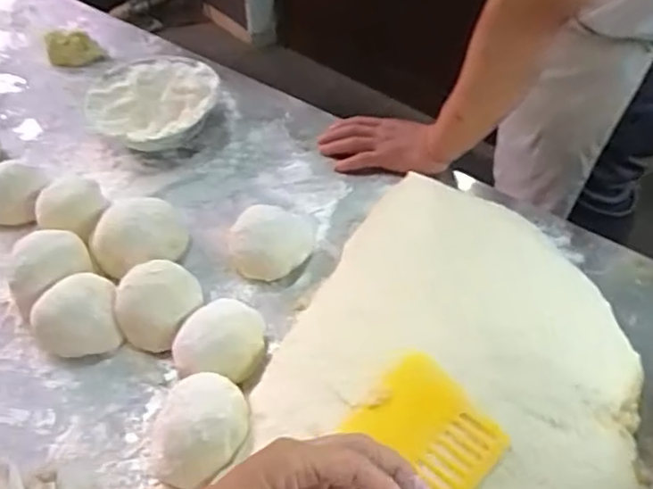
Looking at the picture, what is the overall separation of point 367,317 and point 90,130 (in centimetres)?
50.4

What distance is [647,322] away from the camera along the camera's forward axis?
711 mm

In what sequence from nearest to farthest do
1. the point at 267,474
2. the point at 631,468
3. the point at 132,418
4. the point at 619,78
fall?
1. the point at 267,474
2. the point at 631,468
3. the point at 132,418
4. the point at 619,78

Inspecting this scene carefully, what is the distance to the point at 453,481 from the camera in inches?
20.51

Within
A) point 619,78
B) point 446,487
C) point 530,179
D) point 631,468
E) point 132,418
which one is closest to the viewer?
point 446,487

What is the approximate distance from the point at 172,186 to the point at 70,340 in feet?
0.87

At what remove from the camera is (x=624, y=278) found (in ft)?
2.51

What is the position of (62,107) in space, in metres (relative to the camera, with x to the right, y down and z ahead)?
(-0.395, -0.205, 0.956)

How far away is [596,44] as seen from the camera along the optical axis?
0.81 metres

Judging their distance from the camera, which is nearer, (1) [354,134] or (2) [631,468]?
(2) [631,468]

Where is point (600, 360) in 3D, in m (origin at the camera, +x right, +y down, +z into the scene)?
(0.274, 0.116, 0.636)

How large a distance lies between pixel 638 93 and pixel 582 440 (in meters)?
0.48

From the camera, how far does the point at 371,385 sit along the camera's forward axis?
22.82 inches

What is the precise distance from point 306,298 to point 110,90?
1.465 ft

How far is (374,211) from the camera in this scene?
0.79 m

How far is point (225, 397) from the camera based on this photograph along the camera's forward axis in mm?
592

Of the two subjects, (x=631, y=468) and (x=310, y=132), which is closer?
(x=631, y=468)

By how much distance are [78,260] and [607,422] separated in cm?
57.3

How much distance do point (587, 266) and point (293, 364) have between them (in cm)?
38.0

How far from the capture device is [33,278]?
68.8 cm

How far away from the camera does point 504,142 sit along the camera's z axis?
1070mm

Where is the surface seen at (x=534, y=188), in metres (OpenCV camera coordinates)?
(0.345, -0.092, 1.055)

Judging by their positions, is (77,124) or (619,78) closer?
(619,78)
